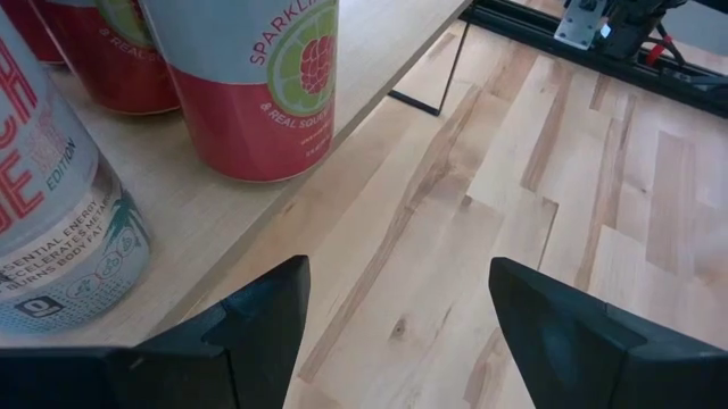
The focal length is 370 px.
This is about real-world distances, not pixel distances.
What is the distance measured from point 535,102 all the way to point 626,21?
17.1 centimetres

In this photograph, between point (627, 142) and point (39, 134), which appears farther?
point (627, 142)

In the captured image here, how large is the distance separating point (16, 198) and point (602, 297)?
14.86 inches

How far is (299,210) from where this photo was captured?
0.340 metres

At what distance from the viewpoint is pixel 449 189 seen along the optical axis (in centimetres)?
37.2

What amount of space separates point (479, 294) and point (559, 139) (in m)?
0.238

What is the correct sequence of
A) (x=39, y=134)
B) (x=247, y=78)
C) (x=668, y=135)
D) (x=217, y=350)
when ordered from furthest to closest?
(x=668, y=135), (x=247, y=78), (x=39, y=134), (x=217, y=350)

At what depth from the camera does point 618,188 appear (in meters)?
0.396

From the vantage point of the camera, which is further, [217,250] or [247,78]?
[217,250]

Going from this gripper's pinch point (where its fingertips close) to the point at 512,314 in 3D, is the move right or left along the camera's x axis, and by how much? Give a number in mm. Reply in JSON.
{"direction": "right", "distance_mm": 27}

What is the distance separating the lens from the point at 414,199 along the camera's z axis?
0.360 meters

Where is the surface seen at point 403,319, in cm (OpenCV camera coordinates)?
(2.8, 8.8, 29.0)

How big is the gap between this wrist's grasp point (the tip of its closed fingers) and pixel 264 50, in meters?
0.078

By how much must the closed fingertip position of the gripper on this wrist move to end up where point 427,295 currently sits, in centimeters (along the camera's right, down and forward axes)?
(3.9, 5.3, 19.4)

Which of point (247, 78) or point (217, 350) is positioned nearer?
point (217, 350)

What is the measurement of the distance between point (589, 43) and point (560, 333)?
59.1 cm

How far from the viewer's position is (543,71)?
1.681 ft

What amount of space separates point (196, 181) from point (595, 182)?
400 millimetres

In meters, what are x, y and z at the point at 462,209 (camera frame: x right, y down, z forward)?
(0.093, 0.001, 0.359)

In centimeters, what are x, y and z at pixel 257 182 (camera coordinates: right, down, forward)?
(-4.7, -1.1, 16.0)

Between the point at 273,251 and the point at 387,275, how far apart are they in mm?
98

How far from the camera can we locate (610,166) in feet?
1.363

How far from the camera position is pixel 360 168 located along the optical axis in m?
0.377

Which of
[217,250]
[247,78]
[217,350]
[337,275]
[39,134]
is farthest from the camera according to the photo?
[337,275]

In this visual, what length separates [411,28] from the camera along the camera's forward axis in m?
0.261

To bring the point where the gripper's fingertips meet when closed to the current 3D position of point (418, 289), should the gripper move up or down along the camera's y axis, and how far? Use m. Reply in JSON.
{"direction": "down", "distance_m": 0.048}

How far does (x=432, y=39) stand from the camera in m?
0.264
